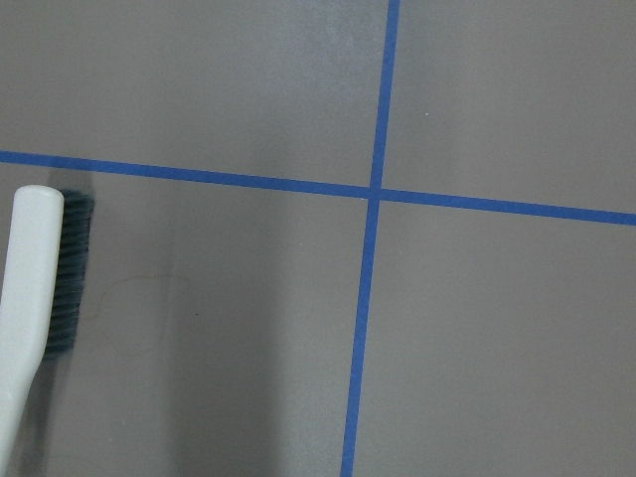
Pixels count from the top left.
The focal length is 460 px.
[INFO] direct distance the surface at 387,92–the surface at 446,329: 21.1 centimeters
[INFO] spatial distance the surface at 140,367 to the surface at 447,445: 27.2 centimeters
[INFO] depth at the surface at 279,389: 39.5 centimeters
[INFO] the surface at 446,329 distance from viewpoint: 39.4 centimeters
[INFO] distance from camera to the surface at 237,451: 39.4 centimeters
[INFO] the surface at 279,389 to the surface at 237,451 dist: 6.5 centimeters
